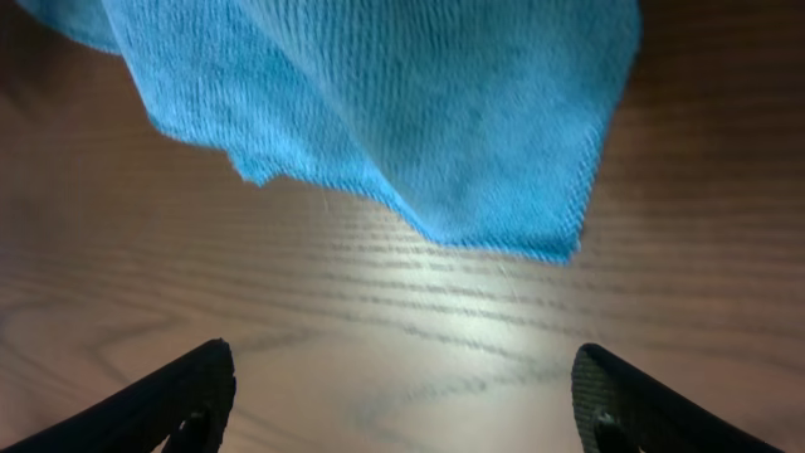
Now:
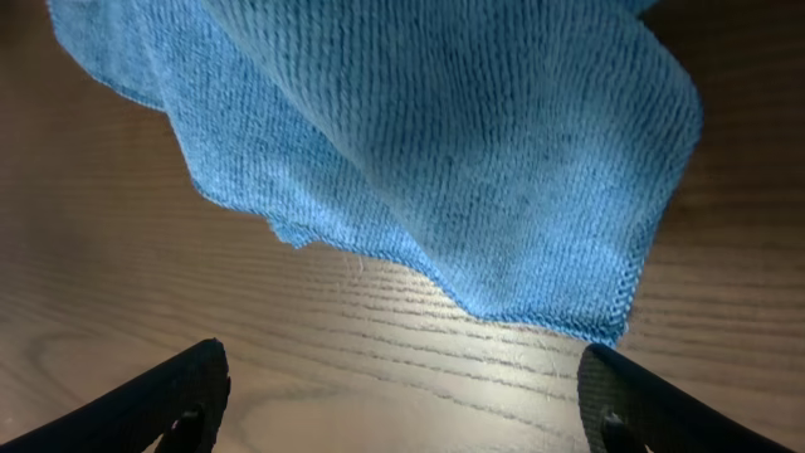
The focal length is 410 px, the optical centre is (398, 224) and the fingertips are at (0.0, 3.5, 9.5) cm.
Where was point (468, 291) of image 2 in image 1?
[428, 214]
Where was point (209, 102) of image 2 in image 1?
[160, 26]
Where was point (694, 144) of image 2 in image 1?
[635, 53]
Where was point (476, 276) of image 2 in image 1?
[433, 195]
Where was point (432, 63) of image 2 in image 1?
out of view
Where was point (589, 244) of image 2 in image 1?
[542, 165]
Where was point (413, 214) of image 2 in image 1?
[367, 126]
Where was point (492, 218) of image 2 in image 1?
[446, 132]
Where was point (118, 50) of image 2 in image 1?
out of view
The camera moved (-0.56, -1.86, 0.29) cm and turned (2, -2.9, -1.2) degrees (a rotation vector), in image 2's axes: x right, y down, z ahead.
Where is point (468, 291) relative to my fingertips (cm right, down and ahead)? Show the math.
Same point in image 1: (428, 214)
Lens distortion: small
With the camera's turn undone = (428, 214) rotated by (-2, 2.9, 1.2) degrees = (449, 229)
Disparity in y = 229 - 291 = -62 px
Pixels from centre = 229 - 224 = 5 px
Depth = (focal length * move down - pixels from centre * move ahead) / disparity = (410 * (-1.86) - 5 * 0.29) / (-62) = (-762.6 - 1.45) / (-62) = -764.05 / (-62) = 12.3 cm
Right of the camera = (x - centre x) * depth / focal length = (468 - 398) * 12.3 / 410 = 2.1 cm
Down from the camera = (y - centre y) * depth / focal length = (291 - 224) * 12.3 / 410 = 2.0 cm
From the fingertips = (right, down, depth) - fingertips = (2.1, 2.0, 12.3) - (0.0, 3.5, 9.5) = (2.1, -1.5, 2.8) cm
Would the fingertips close on that exact spot? no
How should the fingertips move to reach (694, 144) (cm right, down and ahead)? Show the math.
Same point in image 1: (635, 53)
Lens distortion: small
With the camera's turn undone = (635, 53) rotated by (-2, 2.9, 1.2) degrees = (663, 70)
Disparity in y = 70 - 144 = -74 px
Pixels from centre = 70 - 224 = -154 px
Depth = (focal length * move down - pixels from centre * move ahead) / disparity = (410 * (-1.86) - (-154) * 0.29) / (-74) = (-762.6 - (-44.66)) / (-74) = -717.94 / (-74) = 9.7 cm
Right of the camera = (x - centre x) * depth / focal length = (694 - 398) * 9.7 / 410 = 7.0 cm
Down from the camera = (y - centre y) * depth / focal length = (144 - 224) * 9.7 / 410 = -1.9 cm
From the fingertips = (right, down, depth) - fingertips = (7.0, -1.9, 9.7) - (0.0, 3.5, 9.5) = (7.0, -5.4, 0.2) cm
Would the fingertips close on that exact spot? no
